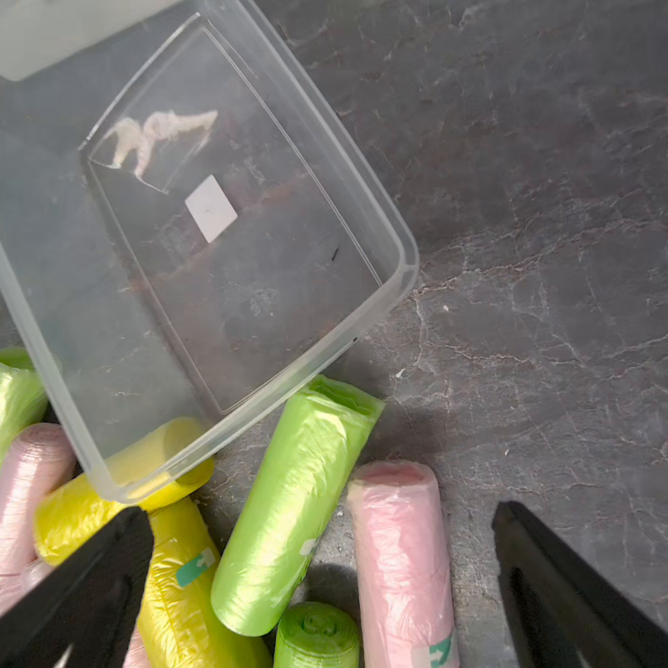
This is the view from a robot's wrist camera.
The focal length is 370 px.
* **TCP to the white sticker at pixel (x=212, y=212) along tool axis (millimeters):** 230
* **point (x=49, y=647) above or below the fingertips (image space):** below
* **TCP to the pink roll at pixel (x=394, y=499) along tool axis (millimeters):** 73
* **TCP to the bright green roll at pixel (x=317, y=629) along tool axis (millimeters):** 62
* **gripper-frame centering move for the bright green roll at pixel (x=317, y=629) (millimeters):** 2 left, 166 down
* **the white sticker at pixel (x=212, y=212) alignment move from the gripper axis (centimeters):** 8 left, 3 up
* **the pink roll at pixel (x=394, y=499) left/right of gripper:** right
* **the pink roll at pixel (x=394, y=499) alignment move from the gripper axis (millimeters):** 38 right, 75 down
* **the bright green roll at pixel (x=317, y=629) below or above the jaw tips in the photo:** below
